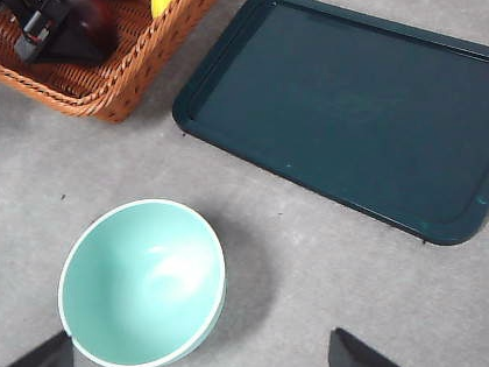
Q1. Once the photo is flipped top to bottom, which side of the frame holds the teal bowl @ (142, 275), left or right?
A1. left

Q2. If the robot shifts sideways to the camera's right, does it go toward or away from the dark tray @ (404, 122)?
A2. toward

